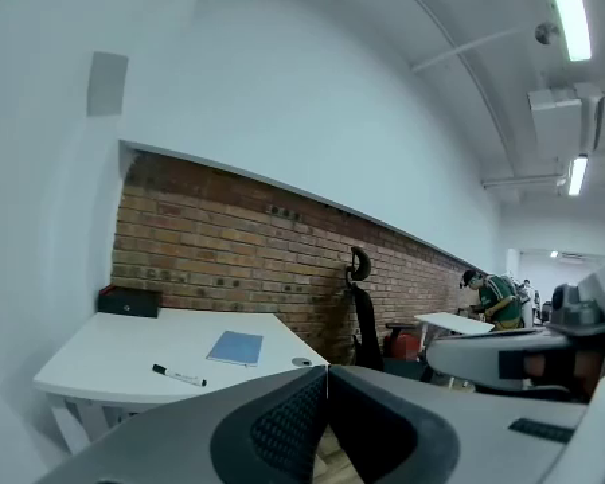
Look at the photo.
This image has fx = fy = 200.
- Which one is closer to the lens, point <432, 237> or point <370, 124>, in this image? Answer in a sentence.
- Point <370, 124> is closest.
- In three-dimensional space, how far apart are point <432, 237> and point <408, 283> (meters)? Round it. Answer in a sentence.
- The distance is about 0.5 metres.
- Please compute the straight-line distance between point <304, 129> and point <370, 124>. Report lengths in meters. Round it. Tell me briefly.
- Around 0.5 metres, point to point.
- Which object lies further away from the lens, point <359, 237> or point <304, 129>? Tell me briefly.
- Point <359, 237>, I'd say.
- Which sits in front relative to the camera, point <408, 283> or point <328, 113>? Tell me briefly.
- Should be point <328, 113>.
